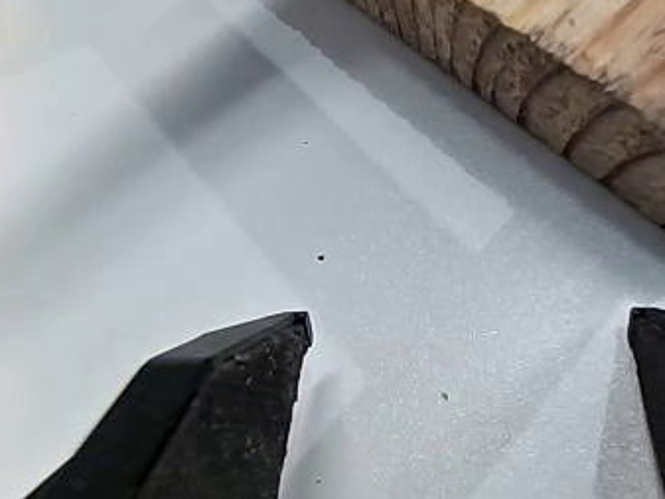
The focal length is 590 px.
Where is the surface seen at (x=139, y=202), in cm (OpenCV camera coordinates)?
(-4.3, -1.0, 14.8)

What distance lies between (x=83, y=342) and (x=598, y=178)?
0.109 m

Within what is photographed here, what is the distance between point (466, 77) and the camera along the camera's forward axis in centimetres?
13.1

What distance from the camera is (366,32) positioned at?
15.1 cm

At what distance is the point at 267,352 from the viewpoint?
0.279 feet

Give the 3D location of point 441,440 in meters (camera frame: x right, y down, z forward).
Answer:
(0.018, 0.033, 0.098)

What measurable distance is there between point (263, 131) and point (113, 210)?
38 millimetres

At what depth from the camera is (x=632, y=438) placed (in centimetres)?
8.7

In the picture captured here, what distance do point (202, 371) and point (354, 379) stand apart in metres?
0.042

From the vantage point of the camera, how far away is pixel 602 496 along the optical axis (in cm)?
8.5

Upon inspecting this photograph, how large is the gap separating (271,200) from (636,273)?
78mm

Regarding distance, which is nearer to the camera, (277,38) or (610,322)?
(610,322)

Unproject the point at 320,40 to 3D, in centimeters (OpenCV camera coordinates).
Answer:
(-0.2, -5.1, 15.4)

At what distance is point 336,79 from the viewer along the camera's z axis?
147 millimetres

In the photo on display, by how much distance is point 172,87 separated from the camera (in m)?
0.163

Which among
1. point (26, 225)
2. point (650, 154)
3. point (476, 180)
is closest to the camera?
point (650, 154)

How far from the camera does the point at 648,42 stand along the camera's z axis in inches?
3.61

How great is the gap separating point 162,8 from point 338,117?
0.225ft

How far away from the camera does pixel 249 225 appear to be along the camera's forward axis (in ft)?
0.443

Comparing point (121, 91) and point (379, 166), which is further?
point (121, 91)

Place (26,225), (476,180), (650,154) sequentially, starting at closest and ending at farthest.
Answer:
1. (650,154)
2. (476,180)
3. (26,225)

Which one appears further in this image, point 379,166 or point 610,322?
point 379,166
